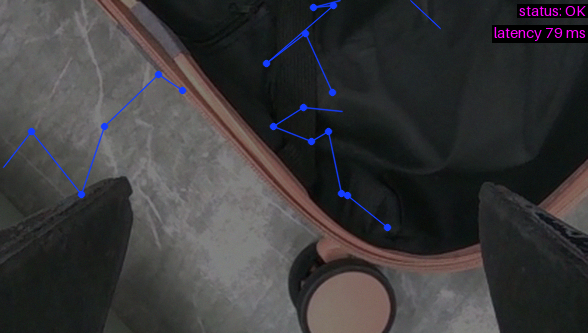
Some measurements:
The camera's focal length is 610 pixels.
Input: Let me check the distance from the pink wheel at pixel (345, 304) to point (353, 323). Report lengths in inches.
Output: approx. 0.5 in
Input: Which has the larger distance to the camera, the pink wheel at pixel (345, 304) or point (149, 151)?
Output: point (149, 151)
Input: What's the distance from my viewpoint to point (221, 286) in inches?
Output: approx. 15.3 in
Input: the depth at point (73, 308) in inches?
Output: approx. 4.8 in
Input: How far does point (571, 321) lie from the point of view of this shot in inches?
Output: approx. 3.6 in
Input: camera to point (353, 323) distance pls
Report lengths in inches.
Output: approx. 13.1 in
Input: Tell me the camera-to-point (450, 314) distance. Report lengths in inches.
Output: approx. 15.0 in
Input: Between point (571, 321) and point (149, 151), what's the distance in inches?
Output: approx. 13.1 in
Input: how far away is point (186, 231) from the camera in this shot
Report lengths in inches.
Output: approx. 15.4 in
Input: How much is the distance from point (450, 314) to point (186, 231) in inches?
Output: approx. 6.8 in
